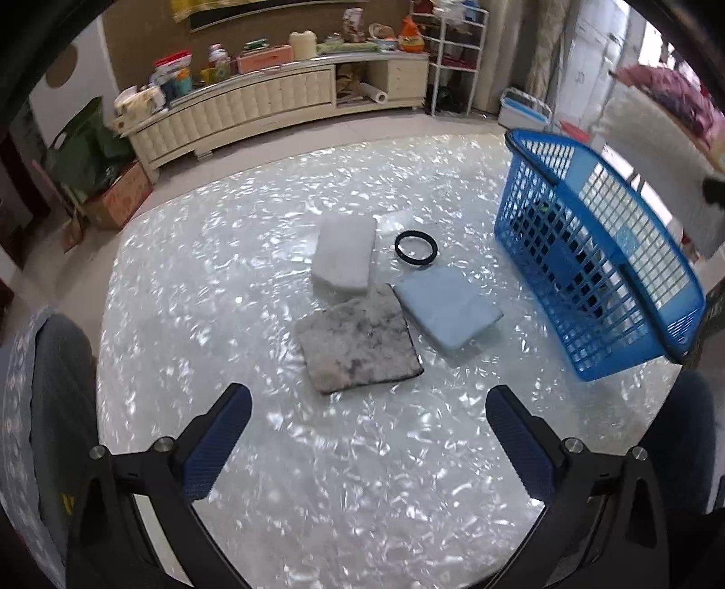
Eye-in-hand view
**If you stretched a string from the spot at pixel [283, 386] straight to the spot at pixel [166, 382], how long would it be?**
12.7 centimetres

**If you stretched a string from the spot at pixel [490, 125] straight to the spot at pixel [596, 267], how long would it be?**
183.6 centimetres

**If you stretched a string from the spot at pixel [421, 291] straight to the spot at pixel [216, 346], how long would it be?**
20.1 centimetres

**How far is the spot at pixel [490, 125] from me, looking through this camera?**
Maybe 142.9 centimetres.

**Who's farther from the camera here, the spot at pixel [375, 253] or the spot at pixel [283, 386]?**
the spot at pixel [375, 253]

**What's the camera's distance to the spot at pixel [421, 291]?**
The spot at pixel [421, 291] sits about 25.5 centimetres away.

